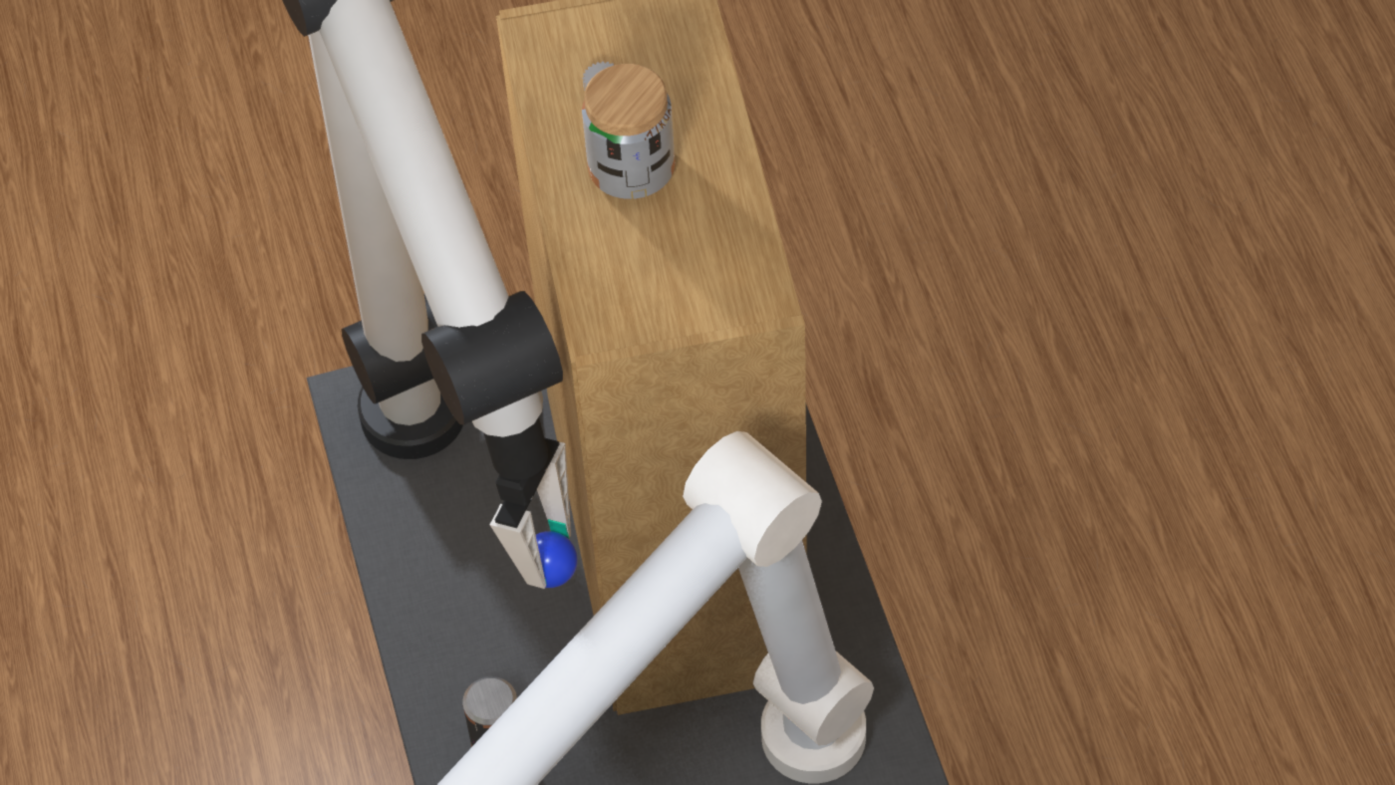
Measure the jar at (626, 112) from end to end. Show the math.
Real size ≈ 12.0 cm
Opposite edges: (623, 63), (633, 199)
Size in pixels = sqrt((633 - 623)^2 + (199 - 63)^2) = 136 px
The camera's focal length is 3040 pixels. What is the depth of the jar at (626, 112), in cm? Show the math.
Depth = focal length * real size / size in pixels = 3040 * 12.0 / 136 = 268.2 cm
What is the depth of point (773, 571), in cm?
265.1
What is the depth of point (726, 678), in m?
3.075
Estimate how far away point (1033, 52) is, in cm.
469.1
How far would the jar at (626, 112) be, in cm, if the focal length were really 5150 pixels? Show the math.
Depth = focal length * real size / size in pixels = 5150 * 12.0 / 136 = 454.4 cm
